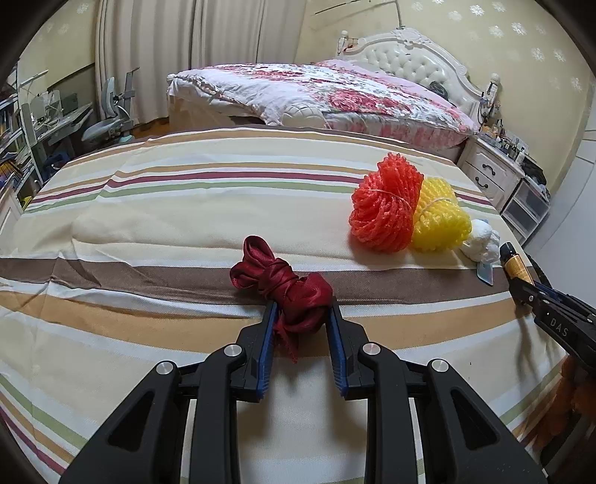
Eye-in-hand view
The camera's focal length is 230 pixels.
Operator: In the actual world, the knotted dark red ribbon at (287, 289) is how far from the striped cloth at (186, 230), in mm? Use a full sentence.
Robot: The distance separating the knotted dark red ribbon at (287, 289) and the striped cloth at (186, 230) is roughly 105 mm.
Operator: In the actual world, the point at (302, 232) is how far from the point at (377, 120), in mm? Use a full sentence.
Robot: The distance separating the point at (302, 232) and the point at (377, 120) is roughly 623 mm.
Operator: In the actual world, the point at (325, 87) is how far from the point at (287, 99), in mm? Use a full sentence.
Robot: The distance separating the point at (325, 87) and the point at (287, 99) is roughly 263 mm.
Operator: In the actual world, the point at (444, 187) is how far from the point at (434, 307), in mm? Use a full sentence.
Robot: The distance separating the point at (444, 187) and the point at (434, 307) is roughly 108 mm.
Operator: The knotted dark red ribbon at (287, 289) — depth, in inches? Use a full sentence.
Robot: The knotted dark red ribbon at (287, 289) lies at roughly 4.3 in from the camera.
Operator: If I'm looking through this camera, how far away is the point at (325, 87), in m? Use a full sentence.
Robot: The estimated depth of the point at (325, 87) from the camera is 0.606 m.
